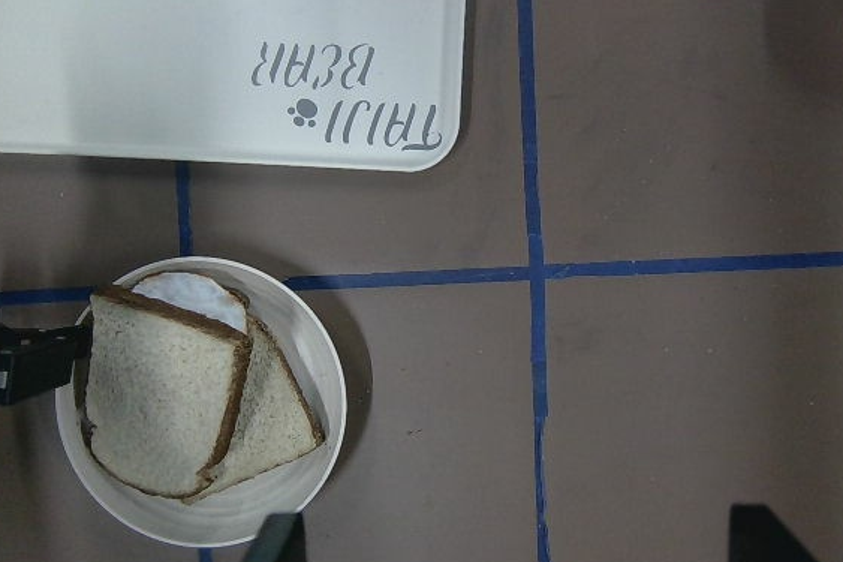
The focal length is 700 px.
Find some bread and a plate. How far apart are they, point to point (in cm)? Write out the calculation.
Bread: at (166, 366), depth ≈ 45.5 cm
Plate: at (226, 519), depth ≈ 48.8 cm
Offset in the image plane ≈ 11.5 cm
Depth offset = 48.8 − 45.5 = 3.3 cm
Distance = √(offset in the image plane² + depth offset²) = √(11.5² + 3.3²) = 12.0 cm
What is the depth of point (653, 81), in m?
0.470
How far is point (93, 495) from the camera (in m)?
0.475
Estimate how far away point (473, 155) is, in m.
0.477
